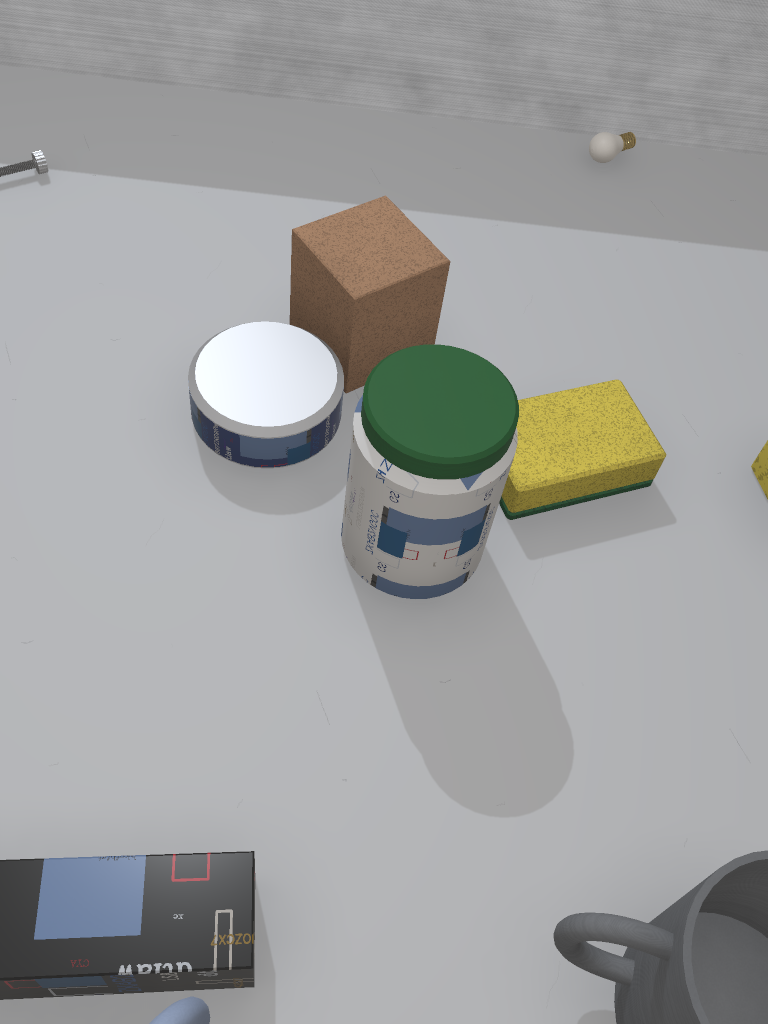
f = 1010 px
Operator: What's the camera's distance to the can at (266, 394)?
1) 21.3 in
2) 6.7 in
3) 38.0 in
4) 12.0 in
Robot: 1) 21.3 in
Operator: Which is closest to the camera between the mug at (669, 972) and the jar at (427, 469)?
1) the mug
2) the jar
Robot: 1) the mug
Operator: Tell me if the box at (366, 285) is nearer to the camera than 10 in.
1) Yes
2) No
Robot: 2) No
